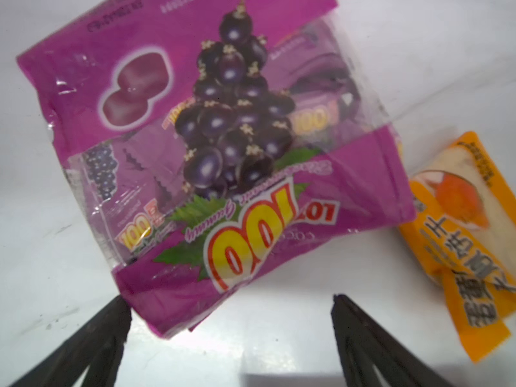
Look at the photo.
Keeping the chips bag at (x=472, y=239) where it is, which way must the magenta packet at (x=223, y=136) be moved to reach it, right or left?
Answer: Right
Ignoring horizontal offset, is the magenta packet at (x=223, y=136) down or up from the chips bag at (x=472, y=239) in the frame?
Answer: Up
